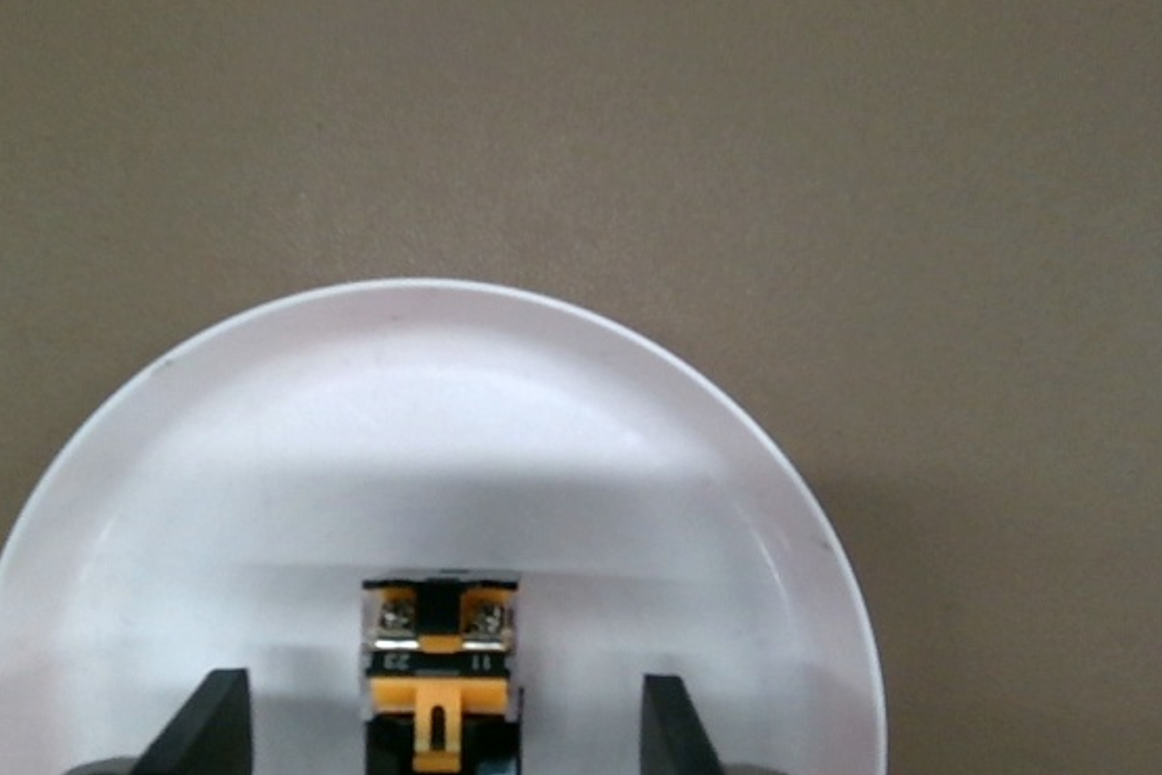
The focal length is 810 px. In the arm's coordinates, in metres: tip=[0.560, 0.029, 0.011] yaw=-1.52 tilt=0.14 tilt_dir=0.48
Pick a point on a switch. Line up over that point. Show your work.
Switch: pixel (436, 715)
Going straight down, the gripper lands at: (452, 706)
Offset right in the image ≈ -0.001 m
Offset up in the image ≈ 0.007 m
Image right, in the arm's axes = (cos(yaw), sin(yaw)) = (cos(-1.52), sin(-1.52)) = (0.051, -0.999)
Image up, in the arm's axes = (-sin(yaw), cos(yaw)) = (0.999, 0.051)
Move = offset right × image right + offset up × image up = -0.001 × (0.051, -0.999) + 0.007 × (0.999, 0.051) = (0.007, 0.001) m
Target = tip + move = (0.560, 0.029) + (0.007, 0.001) = (0.567, 0.030) m
Distance to move = √(0.007² + 0.001²) = 0.007 m
Lined up already (within 0.02 m)? 0.007 < 0.02, so yes
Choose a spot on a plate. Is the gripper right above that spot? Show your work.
Plate: pixel (436, 409)
Going straight down, the gripper lands at: (452, 706)
Offset right in the image ≈ -0.004 m
Offset up in the image ≈ 0.060 m
Image right, in the arm's axes = (cos(yaw), sin(yaw)) = (cos(-1.52), sin(-1.52)) = (0.051, -0.999)
Image up, in the arm's axes = (-sin(yaw), cos(yaw)) = (0.999, 0.051)
Move = offset right × image right + offset up × image up = -0.004 × (0.051, -0.999) + 0.060 × (0.999, 0.051) = (0.060, 0.007) m
Target = tip + move = (0.560, 0.029) + (0.060, 0.007) = (0.620, 0.036) m
Distance to move = √(0.060² + 0.007²) = 0.060 m
Lined up (within 0.02 m)? 0.060 ≥ 0.02, so no
